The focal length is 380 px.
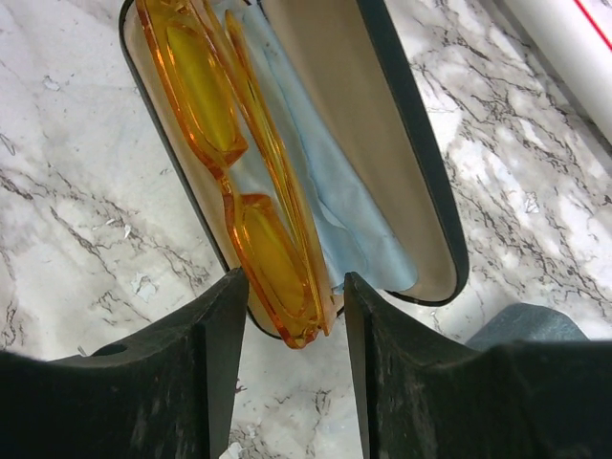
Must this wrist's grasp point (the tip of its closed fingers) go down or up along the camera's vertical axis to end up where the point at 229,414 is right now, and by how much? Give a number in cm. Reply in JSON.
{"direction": "down", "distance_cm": 3.8}

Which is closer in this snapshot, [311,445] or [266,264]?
[266,264]

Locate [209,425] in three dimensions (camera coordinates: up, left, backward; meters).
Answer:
(-0.049, 0.025, -0.095)

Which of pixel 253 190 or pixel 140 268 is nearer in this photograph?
pixel 253 190

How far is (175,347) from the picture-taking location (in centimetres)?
7.6

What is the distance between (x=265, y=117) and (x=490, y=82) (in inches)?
5.01

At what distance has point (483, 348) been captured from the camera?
0.599 ft

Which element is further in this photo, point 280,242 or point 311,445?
point 311,445

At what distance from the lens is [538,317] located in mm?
170

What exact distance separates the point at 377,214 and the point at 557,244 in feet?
0.356

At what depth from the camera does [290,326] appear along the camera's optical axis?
6.02 inches

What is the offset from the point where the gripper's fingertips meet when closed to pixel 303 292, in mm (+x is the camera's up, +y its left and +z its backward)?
(-5, -4, -5)

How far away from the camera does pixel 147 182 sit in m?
0.189

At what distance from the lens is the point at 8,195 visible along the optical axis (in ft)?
0.608

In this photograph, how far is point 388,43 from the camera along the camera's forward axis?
0.392 ft

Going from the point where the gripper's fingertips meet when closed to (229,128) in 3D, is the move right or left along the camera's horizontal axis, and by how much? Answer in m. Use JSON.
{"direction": "left", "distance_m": 0.026}

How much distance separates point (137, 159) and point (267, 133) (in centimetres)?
8.0

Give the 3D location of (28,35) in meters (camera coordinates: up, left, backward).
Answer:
(0.098, 0.141, -0.186)

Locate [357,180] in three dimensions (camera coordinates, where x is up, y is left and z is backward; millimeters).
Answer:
(23, -22, -168)

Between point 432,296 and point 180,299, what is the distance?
12.2cm

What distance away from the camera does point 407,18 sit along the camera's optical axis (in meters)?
0.196

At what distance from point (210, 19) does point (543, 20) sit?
15.7cm

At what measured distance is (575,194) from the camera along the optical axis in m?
0.200

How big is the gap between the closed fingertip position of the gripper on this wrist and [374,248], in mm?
44

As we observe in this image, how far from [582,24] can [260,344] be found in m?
0.217
